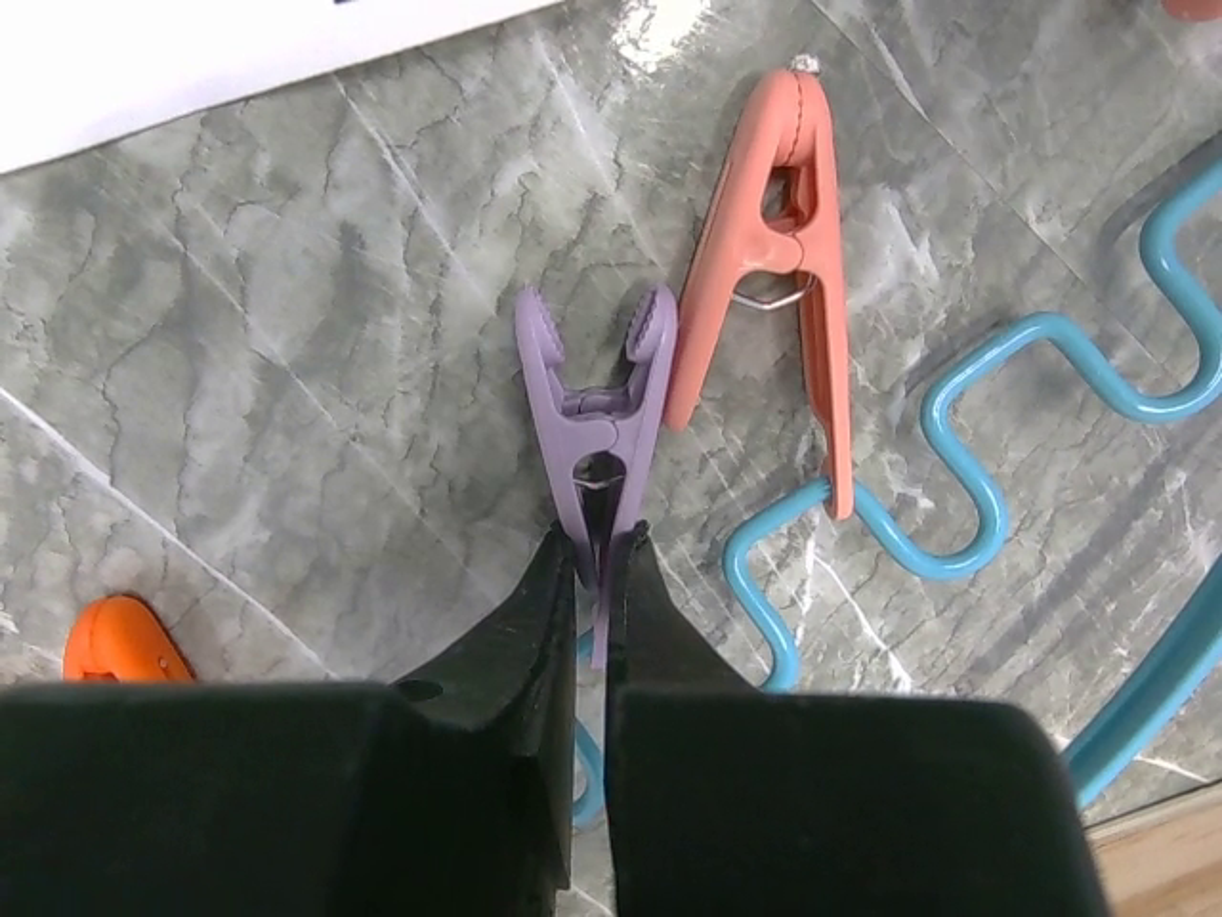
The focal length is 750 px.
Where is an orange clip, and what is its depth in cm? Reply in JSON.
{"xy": [783, 132], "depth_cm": 11.0}
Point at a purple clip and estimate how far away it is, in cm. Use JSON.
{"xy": [596, 430], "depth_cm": 12.7}
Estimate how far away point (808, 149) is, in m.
0.111
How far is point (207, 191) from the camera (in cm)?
11.4
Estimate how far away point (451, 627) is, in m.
0.160
